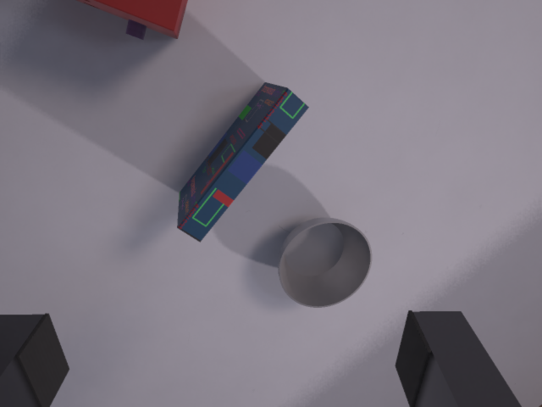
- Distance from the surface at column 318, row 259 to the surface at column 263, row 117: 14.2 centimetres
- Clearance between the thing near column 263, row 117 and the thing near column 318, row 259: 5.9 centimetres
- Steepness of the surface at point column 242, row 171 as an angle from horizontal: 0 degrees
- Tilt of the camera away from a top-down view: 24 degrees
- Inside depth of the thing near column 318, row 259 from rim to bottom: 2.7 centimetres
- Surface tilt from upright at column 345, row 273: 24 degrees
